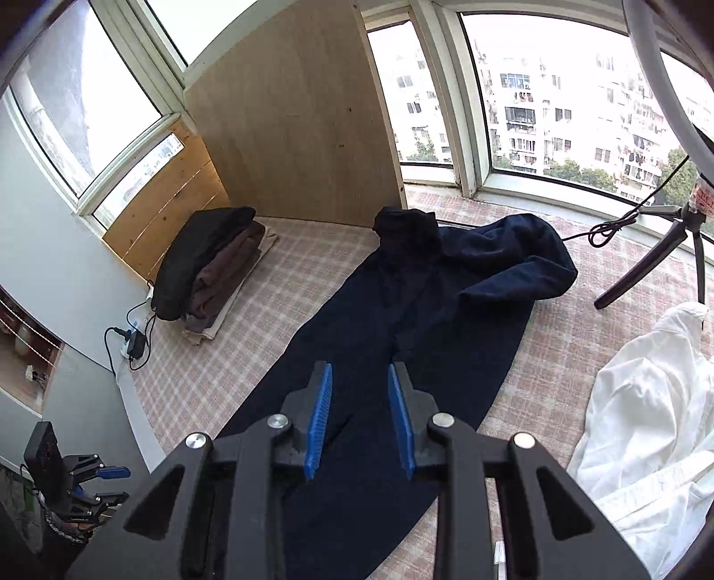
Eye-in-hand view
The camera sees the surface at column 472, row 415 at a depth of 253 millimeters.
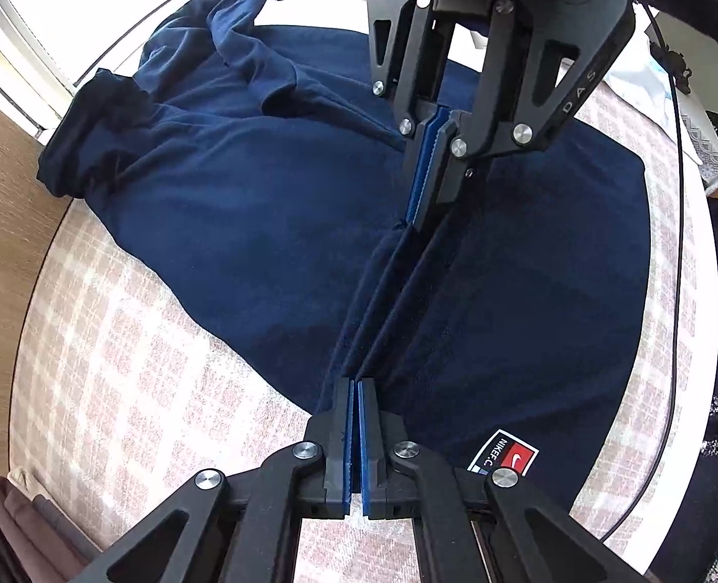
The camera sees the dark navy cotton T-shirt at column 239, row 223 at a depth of 183 millimeters.
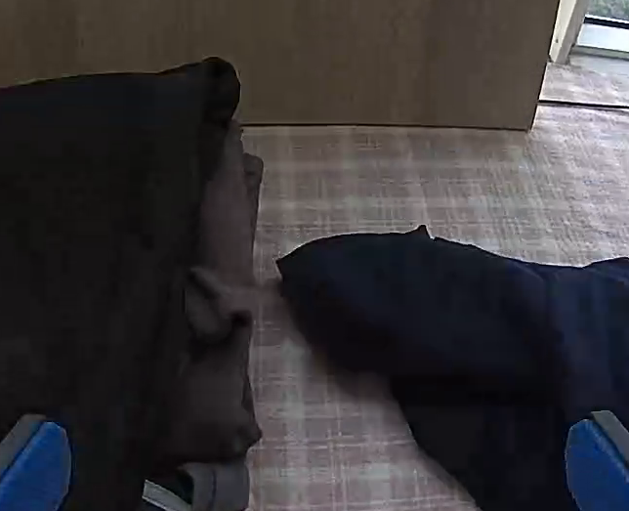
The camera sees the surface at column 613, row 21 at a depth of 609 millimeters.
